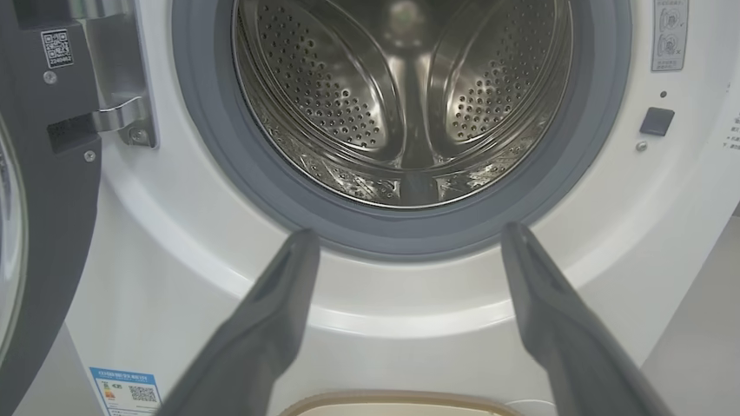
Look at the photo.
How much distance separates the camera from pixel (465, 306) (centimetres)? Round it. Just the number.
43
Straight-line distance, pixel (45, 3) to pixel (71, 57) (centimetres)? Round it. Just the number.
3
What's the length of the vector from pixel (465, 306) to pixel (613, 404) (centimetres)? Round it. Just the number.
38
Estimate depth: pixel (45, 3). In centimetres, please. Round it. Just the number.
25
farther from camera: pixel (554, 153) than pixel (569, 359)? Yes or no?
Yes
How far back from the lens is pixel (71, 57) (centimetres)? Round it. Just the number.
27
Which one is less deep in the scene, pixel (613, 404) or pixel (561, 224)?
pixel (613, 404)
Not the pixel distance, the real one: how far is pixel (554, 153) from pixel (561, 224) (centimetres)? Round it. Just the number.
7
